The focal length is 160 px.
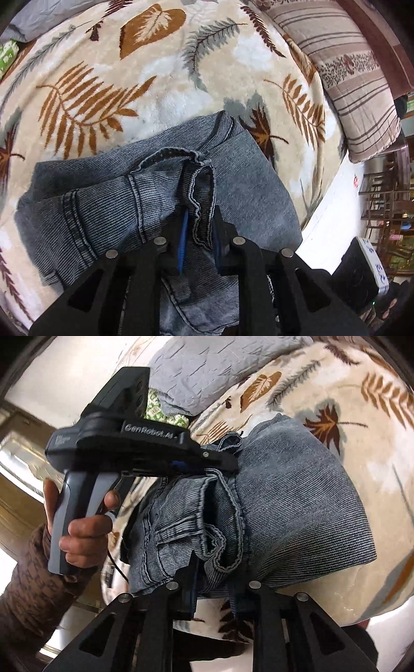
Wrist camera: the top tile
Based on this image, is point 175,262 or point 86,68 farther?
point 86,68

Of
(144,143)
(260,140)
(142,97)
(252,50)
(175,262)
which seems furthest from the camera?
(252,50)

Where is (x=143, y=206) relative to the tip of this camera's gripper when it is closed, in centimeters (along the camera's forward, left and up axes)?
(-3.1, 3.7, 1.0)

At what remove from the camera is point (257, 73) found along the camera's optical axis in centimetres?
21.8

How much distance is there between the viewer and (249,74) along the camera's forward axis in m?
0.21

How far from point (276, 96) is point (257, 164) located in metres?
0.15

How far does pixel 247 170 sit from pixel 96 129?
0.16 meters

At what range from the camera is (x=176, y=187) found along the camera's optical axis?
11.4 cm

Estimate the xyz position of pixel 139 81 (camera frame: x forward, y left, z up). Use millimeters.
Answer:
(161, 71, 104)

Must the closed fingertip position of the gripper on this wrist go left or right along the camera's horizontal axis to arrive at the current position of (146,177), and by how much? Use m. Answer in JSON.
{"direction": "left", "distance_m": 0.036}

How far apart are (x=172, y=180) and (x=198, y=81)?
135 mm

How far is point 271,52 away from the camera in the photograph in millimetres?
241

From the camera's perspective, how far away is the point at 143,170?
11.3 cm

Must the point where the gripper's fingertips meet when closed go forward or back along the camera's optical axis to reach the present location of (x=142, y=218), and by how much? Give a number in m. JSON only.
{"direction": "back", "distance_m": 0.031}

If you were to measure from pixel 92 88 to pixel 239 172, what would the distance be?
0.644ft

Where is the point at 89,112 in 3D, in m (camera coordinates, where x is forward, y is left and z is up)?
(0.142, 0.124, 0.064)

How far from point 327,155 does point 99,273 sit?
0.37m

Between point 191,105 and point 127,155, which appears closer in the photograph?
point 127,155

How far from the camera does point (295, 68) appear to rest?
250 mm

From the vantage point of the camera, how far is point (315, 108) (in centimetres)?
24.6

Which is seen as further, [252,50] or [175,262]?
[252,50]

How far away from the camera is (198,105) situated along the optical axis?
0.559 ft

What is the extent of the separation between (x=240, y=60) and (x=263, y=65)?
0.05 meters

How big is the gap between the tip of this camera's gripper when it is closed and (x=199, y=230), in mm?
22

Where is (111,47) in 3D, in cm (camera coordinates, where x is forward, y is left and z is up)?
(15.5, 12.7, 17.6)

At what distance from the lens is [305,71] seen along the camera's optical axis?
0.861 feet

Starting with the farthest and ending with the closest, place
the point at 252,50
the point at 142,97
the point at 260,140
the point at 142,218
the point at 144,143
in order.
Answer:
the point at 252,50 → the point at 260,140 → the point at 142,97 → the point at 144,143 → the point at 142,218
